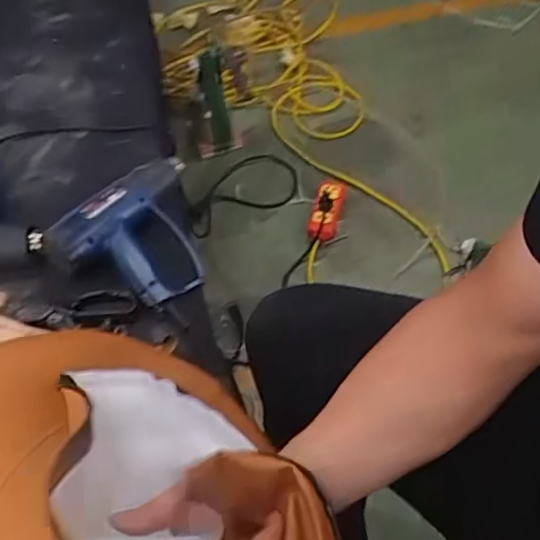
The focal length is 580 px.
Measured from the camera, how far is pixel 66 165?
0.956 m

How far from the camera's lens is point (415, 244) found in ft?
3.950

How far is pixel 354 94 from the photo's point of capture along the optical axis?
1.431 m

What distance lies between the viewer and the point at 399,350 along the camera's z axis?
0.450m

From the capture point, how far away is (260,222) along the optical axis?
1.292m

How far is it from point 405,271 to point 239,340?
36.8cm

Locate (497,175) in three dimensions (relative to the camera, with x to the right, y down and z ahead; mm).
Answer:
(641, -266, 1622)

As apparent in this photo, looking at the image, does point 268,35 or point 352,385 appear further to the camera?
point 268,35

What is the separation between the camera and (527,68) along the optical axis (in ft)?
5.359

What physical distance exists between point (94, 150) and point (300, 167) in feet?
1.759

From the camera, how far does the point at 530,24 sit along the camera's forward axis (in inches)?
63.40

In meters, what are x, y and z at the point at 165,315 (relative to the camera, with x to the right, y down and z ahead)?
(-0.134, 0.058, 0.743)

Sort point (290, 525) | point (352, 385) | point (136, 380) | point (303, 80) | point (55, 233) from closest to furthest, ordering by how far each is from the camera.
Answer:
point (290, 525), point (352, 385), point (136, 380), point (55, 233), point (303, 80)

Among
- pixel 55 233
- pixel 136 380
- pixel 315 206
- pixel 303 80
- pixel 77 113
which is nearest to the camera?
pixel 136 380

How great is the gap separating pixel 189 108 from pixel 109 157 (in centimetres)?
42.1

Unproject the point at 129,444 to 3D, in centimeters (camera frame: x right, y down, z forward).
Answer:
(-13.3, 16.5, 54.5)

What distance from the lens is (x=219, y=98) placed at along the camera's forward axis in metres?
1.427

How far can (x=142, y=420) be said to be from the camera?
575 mm

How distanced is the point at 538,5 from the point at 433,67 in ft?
1.341

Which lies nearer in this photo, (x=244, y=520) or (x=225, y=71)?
(x=244, y=520)

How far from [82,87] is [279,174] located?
497mm

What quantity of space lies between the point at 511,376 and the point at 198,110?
43.45 inches

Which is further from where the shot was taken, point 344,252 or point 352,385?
point 344,252
